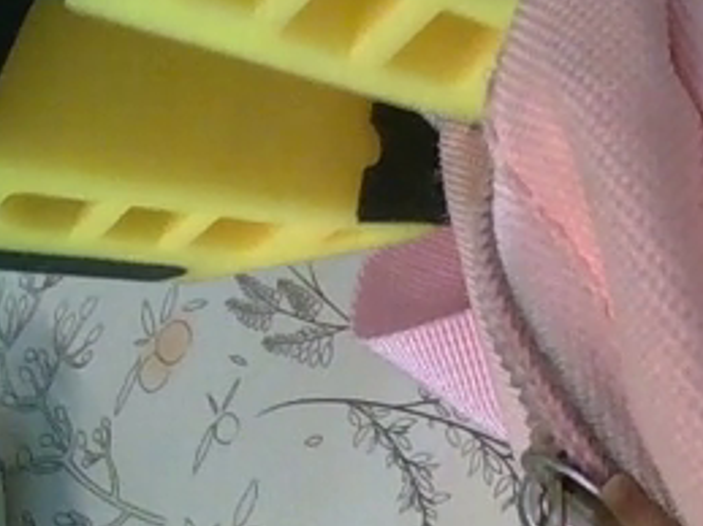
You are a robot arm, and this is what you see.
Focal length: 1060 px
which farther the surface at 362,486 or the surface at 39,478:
surface at 39,478
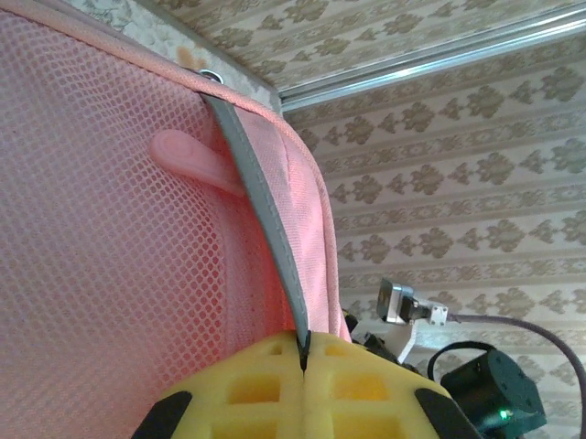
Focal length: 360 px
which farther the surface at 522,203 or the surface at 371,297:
surface at 371,297
